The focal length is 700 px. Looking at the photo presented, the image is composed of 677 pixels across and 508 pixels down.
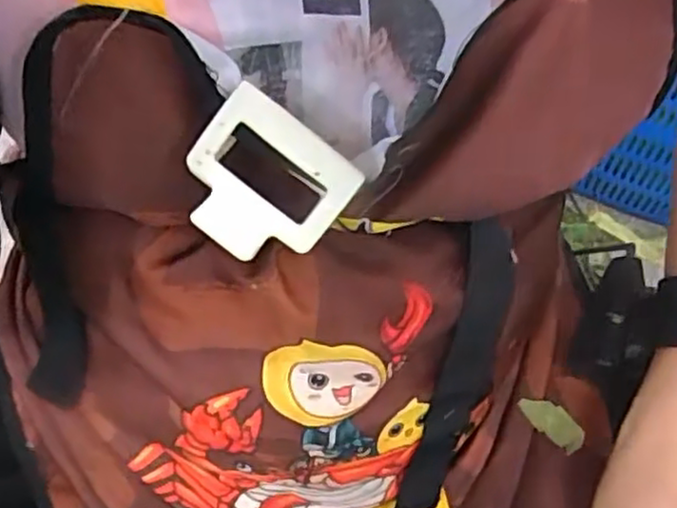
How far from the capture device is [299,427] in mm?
325

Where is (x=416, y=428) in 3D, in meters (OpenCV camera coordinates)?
(0.040, 0.089, 0.356)

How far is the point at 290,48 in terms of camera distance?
0.241 meters

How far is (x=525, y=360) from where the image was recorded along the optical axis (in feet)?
1.360

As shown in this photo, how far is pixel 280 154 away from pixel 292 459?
0.176 m

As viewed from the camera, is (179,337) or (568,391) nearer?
(179,337)

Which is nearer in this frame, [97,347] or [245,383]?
[245,383]

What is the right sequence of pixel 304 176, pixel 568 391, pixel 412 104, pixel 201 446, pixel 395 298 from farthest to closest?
pixel 568 391, pixel 201 446, pixel 395 298, pixel 412 104, pixel 304 176

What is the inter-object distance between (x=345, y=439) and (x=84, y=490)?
15.7cm

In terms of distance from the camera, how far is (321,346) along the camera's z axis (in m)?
0.297

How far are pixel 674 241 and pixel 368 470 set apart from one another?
0.197 m

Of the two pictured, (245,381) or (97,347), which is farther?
(97,347)

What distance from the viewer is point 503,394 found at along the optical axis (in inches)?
16.34

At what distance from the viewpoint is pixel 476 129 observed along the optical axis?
8.72 inches

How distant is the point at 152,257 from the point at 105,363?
8.9 centimetres

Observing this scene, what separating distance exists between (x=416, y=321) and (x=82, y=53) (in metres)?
0.176

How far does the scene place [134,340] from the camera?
320 mm

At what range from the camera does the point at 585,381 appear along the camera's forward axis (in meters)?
0.395

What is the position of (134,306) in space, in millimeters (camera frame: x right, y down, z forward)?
(-90, 23, 308)

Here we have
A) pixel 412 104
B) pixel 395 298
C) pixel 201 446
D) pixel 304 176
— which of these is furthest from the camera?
pixel 201 446

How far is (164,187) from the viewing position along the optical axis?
23.7 centimetres

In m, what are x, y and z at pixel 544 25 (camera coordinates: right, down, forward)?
(0.060, -0.067, 0.205)

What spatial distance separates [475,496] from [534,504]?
34mm
